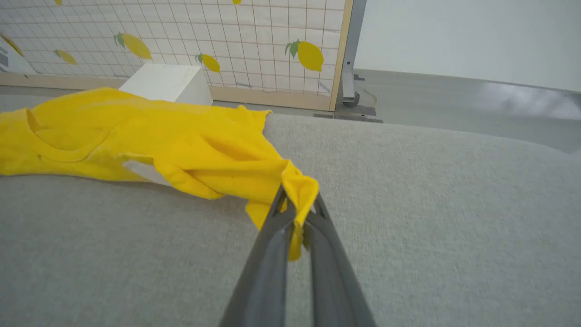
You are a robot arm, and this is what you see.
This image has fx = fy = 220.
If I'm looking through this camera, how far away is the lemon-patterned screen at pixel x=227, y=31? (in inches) It's 26.0 in away.
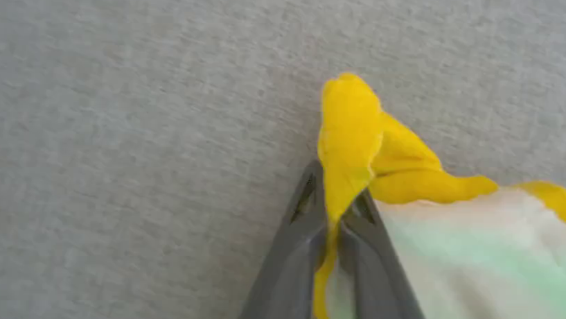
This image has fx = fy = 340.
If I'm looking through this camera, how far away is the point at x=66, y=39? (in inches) It's 4.2 in away.
